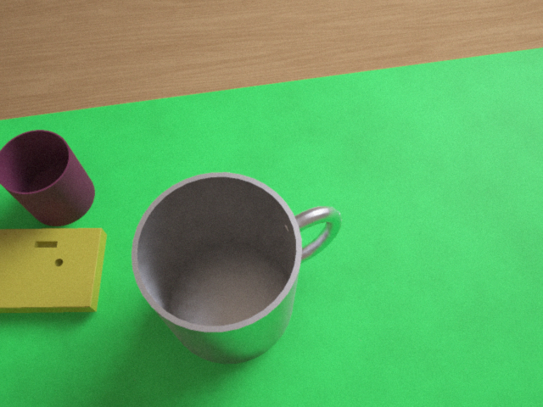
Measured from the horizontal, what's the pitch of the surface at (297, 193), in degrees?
0

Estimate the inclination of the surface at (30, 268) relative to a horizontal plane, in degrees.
0

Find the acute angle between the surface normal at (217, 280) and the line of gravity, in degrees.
0

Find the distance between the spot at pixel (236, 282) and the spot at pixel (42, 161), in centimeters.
18

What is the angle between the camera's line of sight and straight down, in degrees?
26

